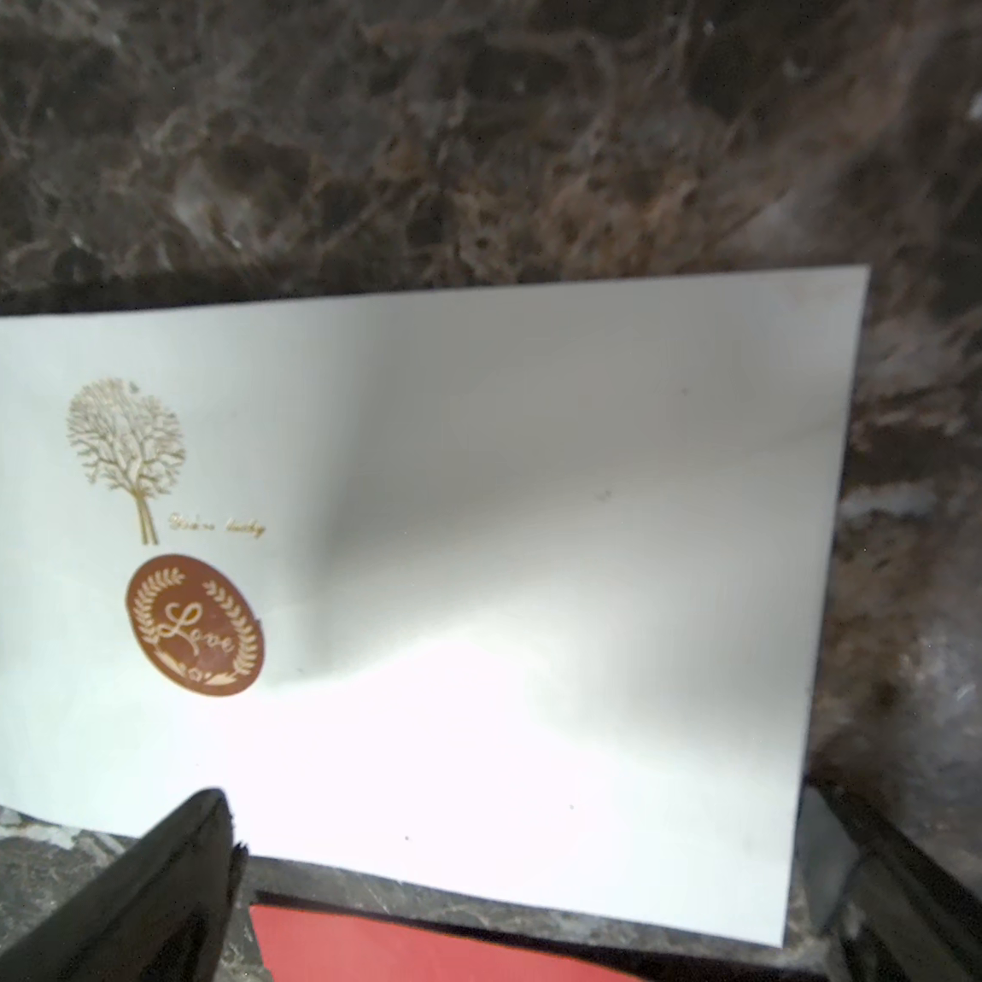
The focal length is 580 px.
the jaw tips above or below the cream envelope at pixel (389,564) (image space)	below
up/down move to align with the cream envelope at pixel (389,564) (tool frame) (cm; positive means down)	-3.1
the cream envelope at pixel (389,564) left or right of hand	left
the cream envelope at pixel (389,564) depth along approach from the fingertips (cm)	2.1
